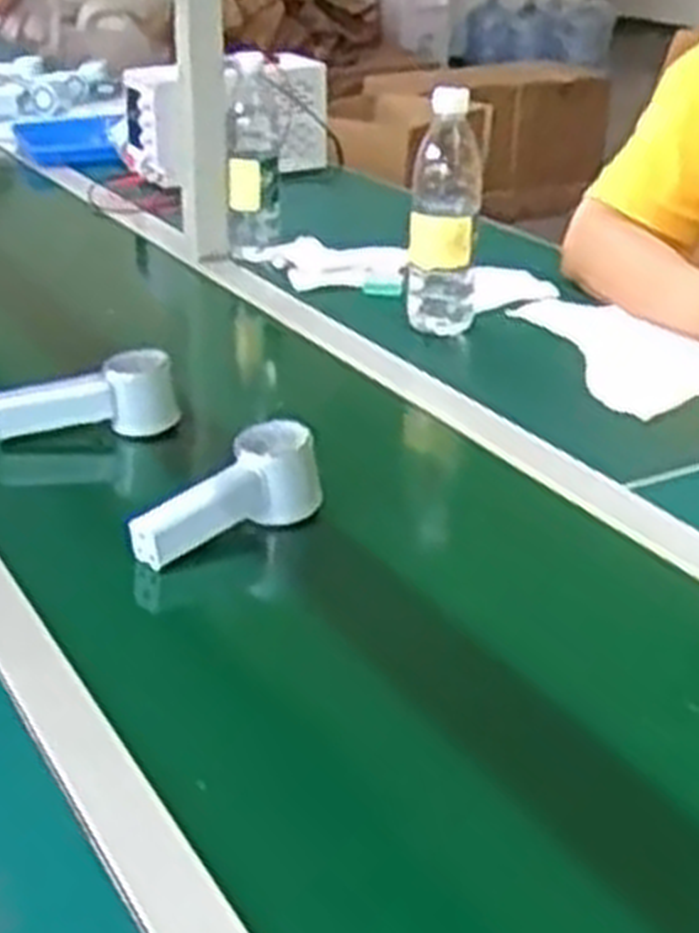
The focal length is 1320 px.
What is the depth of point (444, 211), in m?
1.246
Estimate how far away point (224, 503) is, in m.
0.909
